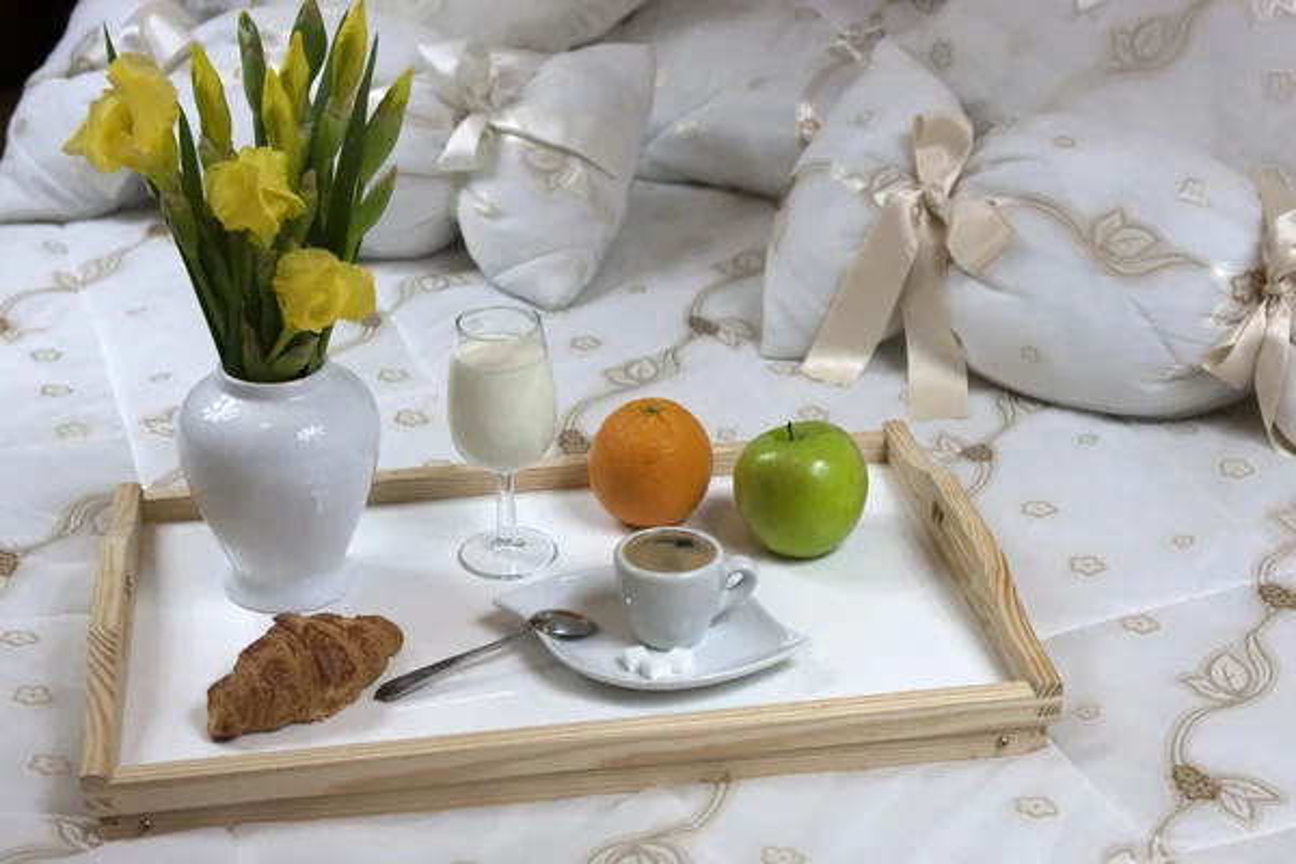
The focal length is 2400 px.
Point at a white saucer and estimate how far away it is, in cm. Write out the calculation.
Location: (605, 649)
Edges: (495, 603), (804, 646)
Span in pixels = sqrt((804 - 495)^2 + (646 - 603)^2) = 312 px
True span: about 17.5 cm
Distance from the camera = focal length * true span / span in pixels = 2400 * 17.5 / 312 = 134.6 cm
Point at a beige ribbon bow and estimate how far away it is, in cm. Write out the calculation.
Location: (914, 275)
Edges: (910, 415), (960, 115)
Span in pixels = sqrt((960 - 910)^2 + (415 - 115)^2) = 304 px
True span: about 22.4 cm
Distance from the camera = focal length * true span / span in pixels = 2400 * 22.4 / 304 = 176.8 cm
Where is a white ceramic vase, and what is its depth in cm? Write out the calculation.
Location: (281, 480)
Edges: (275, 385), (292, 610)
Span in pixels = sqrt((292 - 275)^2 + (610 - 385)^2) = 226 px
True span: about 12.7 cm
Distance from the camera = focal length * true span / span in pixels = 2400 * 12.7 / 226 = 134.9 cm
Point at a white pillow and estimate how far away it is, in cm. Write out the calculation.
Location: (1053, 277)
Edges: (780, 217), (1256, 294)
Span in pixels = sqrt((1256 - 780)^2 + (294 - 217)^2) = 482 px
True span: about 34.4 cm
Distance from the camera = focal length * true span / span in pixels = 2400 * 34.4 / 482 = 171.3 cm
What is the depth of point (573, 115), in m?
1.93
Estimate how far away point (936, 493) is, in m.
1.47
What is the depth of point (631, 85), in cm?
199.3
